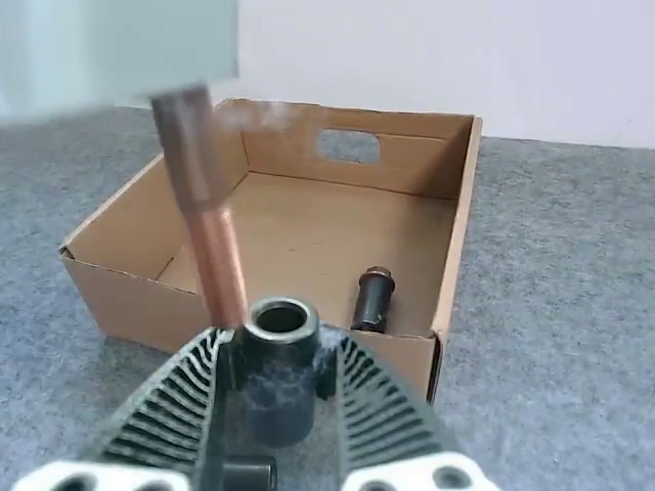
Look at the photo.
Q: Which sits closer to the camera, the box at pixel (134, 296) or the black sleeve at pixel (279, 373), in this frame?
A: The black sleeve.
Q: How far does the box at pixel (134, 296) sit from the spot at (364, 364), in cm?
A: 17 centimetres.
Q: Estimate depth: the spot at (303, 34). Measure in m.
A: 0.41 metres.
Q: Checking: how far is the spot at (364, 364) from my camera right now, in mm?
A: 104 millimetres.
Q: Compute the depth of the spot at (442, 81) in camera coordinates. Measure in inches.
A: 16 inches.
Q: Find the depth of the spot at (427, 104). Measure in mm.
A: 416 millimetres.
